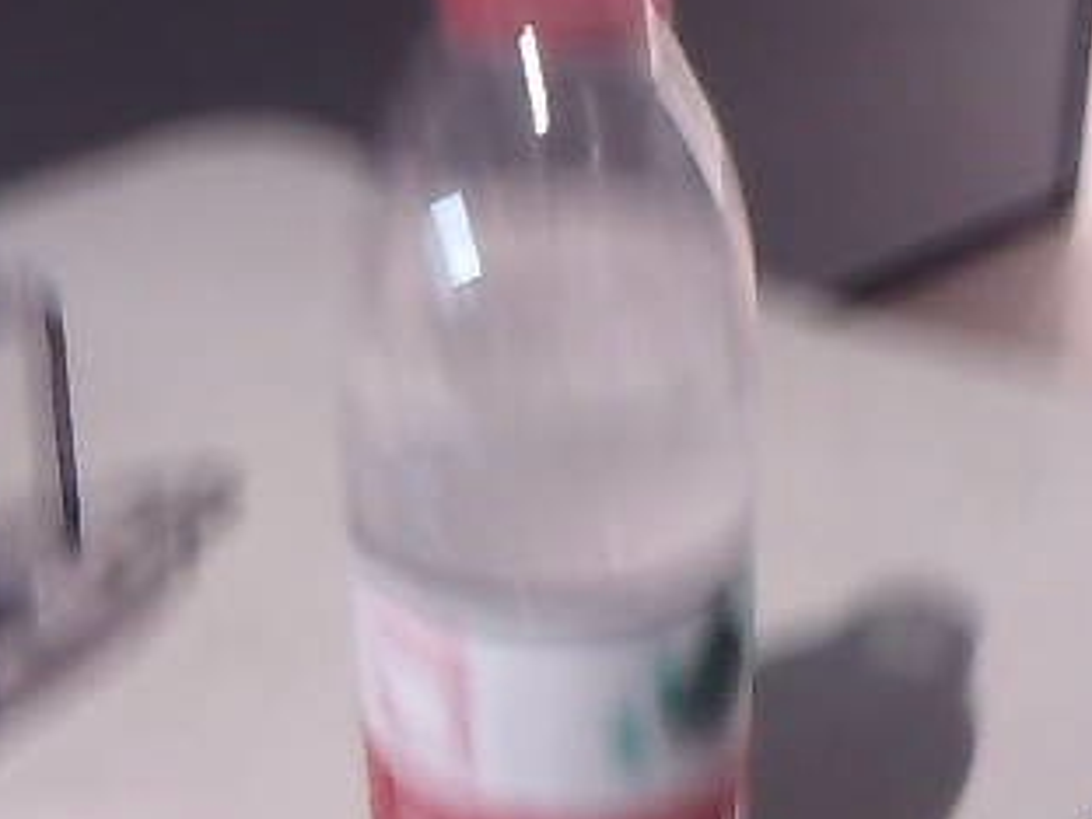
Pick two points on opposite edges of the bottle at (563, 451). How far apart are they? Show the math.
Physical size ≈ 6.0 cm
Endpoints: (344, 451), (750, 451)
Size in pixels = 750 - 344 = 406 px
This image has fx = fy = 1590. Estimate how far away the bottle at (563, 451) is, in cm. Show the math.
Distance from the camera = focal length × physical size / size in pixels = 1590 × 6.0 / 406 = 23.5 cm
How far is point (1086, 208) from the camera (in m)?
2.63
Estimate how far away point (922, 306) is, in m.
2.32
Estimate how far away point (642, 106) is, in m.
0.22
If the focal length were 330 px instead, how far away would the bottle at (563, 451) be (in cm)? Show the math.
Distance from the camera = focal length × physical size / size in pixels = 330 × 6.0 / 406 = 4.9 cm
